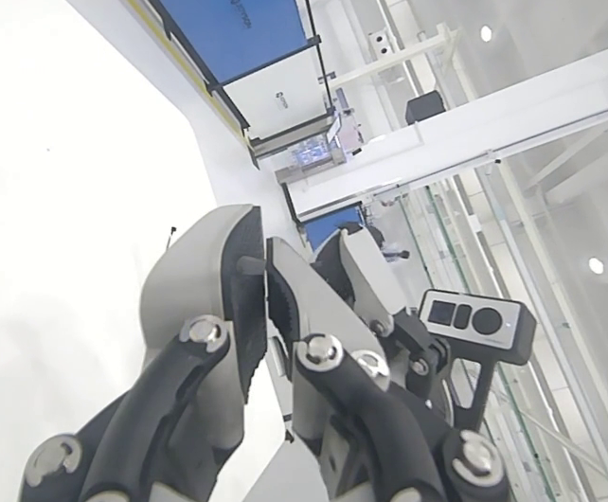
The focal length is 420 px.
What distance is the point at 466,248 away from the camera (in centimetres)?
460.7

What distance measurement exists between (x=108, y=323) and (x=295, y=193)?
331.3 centimetres

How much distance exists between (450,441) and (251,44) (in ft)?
7.806

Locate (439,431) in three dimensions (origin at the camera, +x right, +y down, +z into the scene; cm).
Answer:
(2.4, 3.2, 8.3)

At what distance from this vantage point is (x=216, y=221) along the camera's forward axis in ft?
0.388

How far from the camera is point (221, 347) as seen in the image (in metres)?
0.092

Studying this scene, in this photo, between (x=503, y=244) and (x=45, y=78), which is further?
(x=503, y=244)

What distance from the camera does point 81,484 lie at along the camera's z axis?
2.74 inches

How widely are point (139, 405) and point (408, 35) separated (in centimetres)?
482.8

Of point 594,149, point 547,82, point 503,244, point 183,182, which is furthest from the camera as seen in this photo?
point 503,244

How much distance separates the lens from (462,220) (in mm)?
4578

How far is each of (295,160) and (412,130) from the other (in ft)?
3.141

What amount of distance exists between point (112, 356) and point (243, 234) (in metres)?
0.273

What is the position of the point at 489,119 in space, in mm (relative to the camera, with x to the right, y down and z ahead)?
(1328, -979, 3205)

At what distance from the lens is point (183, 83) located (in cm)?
208.2

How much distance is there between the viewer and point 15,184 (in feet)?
0.894

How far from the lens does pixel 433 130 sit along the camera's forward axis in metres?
3.319

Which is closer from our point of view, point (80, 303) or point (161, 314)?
point (161, 314)

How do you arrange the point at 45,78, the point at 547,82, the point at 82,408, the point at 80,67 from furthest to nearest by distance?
the point at 547,82 > the point at 80,67 > the point at 45,78 > the point at 82,408

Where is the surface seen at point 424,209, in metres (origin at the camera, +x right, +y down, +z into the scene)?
(1.227, -0.453, 4.573)

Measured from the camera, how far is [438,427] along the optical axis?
0.275 feet

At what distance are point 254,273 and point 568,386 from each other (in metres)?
5.096

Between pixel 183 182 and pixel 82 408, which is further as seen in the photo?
pixel 183 182
